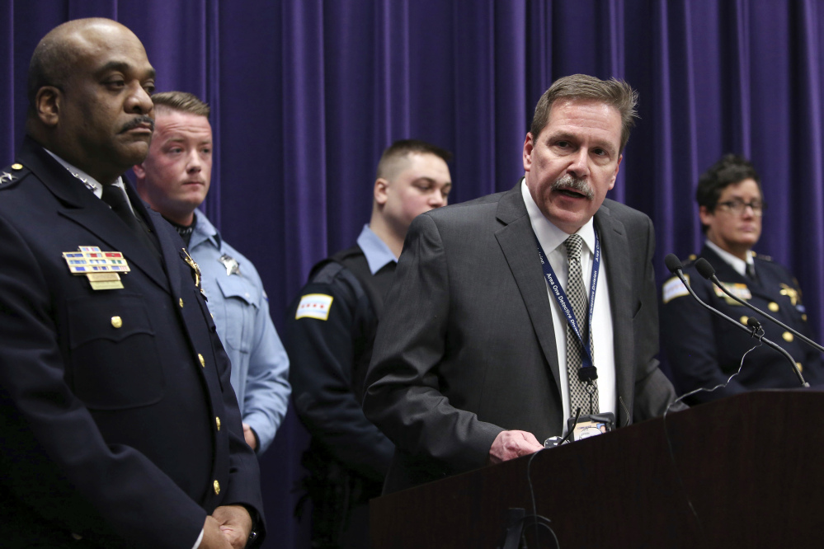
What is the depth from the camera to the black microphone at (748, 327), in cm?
359.7
